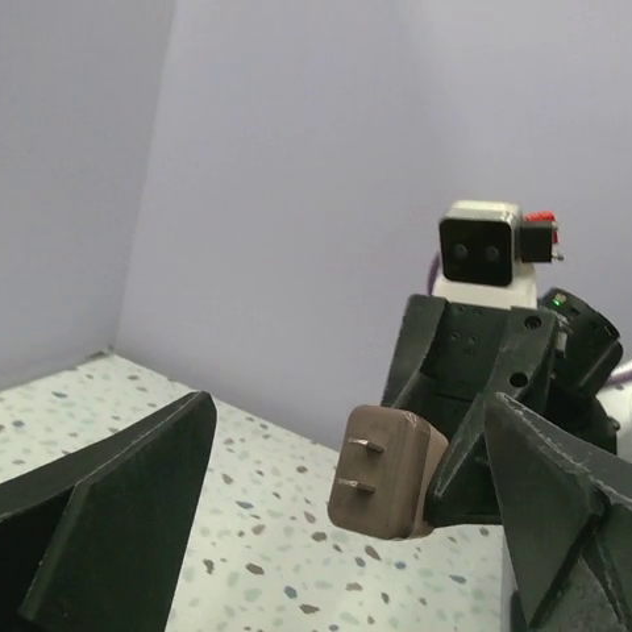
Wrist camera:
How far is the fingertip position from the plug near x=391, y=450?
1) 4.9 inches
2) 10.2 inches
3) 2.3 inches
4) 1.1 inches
4

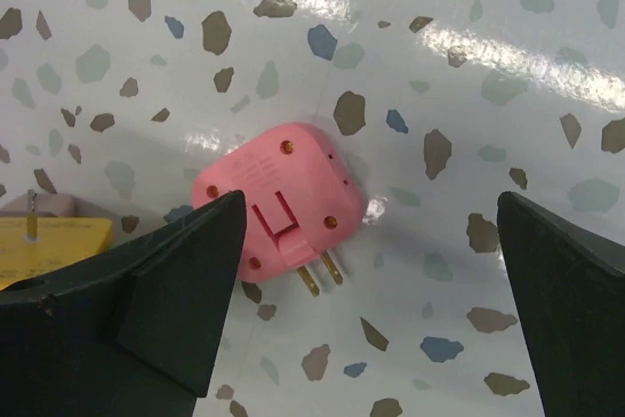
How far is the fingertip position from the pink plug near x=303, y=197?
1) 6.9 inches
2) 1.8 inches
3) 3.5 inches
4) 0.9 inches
2

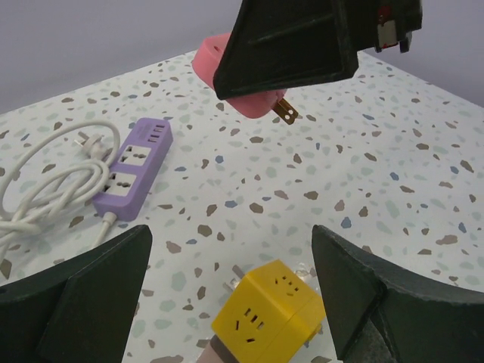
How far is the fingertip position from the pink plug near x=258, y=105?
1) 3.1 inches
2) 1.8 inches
1

